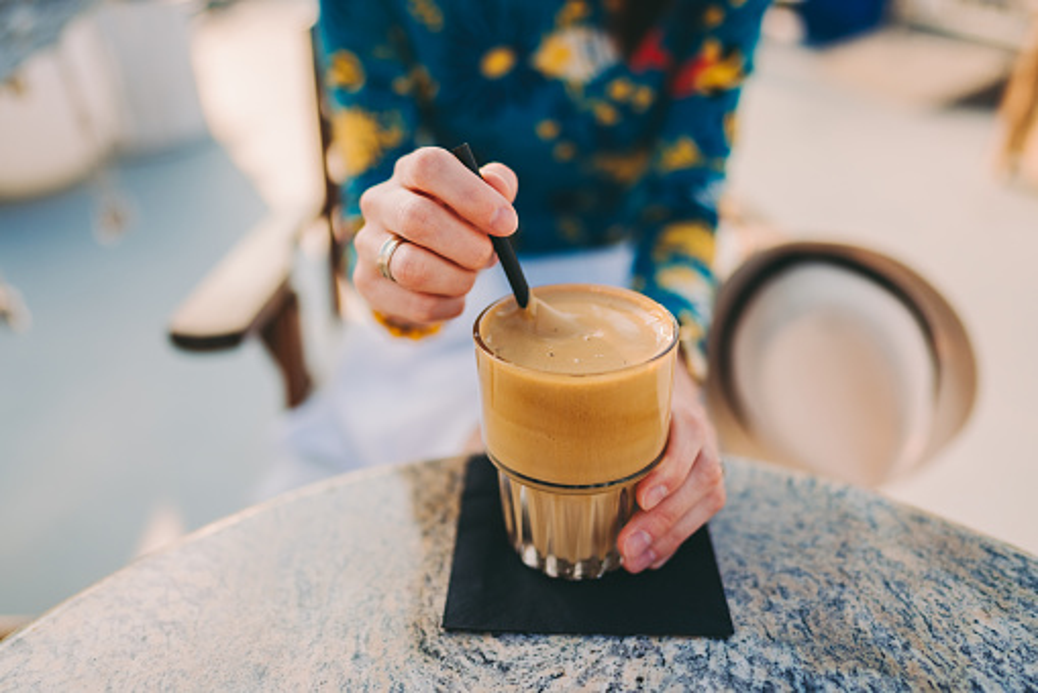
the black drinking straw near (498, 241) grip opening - 6 mm
